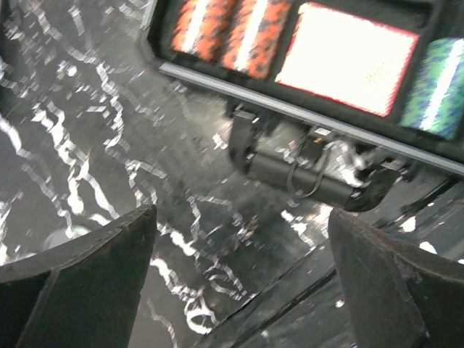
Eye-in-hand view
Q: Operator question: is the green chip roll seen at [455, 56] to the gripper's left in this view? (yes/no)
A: no
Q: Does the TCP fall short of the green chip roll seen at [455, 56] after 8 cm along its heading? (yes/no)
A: yes
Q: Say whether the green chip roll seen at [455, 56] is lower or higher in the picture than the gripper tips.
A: higher
